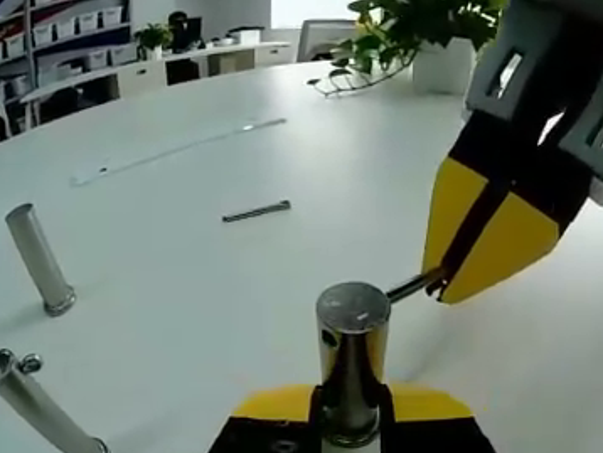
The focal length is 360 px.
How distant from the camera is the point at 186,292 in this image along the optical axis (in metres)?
0.20

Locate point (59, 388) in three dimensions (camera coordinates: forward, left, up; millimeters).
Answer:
(134, 123, -78)

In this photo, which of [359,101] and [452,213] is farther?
[359,101]

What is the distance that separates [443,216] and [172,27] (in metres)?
3.77

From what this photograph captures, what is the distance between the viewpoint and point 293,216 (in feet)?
0.86

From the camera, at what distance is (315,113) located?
0.52 metres

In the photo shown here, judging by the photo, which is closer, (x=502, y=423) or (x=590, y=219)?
(x=502, y=423)

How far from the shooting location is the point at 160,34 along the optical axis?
272.9cm

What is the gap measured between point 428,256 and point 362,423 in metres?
0.07

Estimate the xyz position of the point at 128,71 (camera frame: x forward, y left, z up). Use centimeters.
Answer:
(235.4, 137.0, 118.4)

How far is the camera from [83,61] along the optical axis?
382.7 cm

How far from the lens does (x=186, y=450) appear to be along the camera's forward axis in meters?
0.11

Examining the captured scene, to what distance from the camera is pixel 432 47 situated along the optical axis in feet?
2.02

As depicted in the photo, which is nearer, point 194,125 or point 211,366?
point 211,366

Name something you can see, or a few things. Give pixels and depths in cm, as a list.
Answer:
- short upright metal pin (352, 344): 8.8 cm
- loose cotter pin (256, 209): 26.5 cm

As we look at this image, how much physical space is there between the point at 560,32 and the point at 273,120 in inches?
16.79

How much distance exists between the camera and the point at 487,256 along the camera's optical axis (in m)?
0.11

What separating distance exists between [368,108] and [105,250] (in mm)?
451
